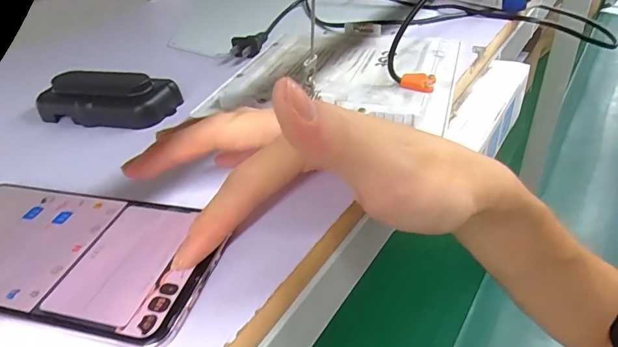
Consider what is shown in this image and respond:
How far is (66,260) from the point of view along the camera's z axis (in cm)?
19.3

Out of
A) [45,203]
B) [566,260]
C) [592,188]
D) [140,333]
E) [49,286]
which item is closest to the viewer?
[140,333]

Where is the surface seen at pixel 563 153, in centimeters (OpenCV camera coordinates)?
(74.9, -6.0, 122.3)

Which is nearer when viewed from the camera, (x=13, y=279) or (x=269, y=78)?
(x=13, y=279)

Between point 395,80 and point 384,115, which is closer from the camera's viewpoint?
point 384,115

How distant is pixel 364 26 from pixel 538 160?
818 millimetres

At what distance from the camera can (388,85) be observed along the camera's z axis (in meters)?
0.295

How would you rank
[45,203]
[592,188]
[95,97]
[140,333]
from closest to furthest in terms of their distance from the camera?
[140,333] → [45,203] → [95,97] → [592,188]

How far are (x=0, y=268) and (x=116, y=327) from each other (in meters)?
0.076

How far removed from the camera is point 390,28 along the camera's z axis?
1.347 feet

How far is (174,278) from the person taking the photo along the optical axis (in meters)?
0.178

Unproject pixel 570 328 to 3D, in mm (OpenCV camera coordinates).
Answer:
(194, 115, 308)

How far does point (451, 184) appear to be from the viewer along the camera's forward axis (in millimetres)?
172

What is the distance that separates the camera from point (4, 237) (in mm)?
209

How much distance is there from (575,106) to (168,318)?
1543 mm

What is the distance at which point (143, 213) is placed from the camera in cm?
21.5

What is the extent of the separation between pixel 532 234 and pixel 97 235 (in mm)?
231

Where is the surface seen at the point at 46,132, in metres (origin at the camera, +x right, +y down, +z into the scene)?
(-0.200, -0.032, 0.317)

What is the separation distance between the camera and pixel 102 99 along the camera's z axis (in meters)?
0.304

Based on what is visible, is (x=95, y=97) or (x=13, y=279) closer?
(x=13, y=279)

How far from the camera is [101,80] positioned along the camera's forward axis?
1.034 feet

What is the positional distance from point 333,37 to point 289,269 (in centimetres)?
25.7

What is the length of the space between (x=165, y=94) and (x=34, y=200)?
0.120 metres
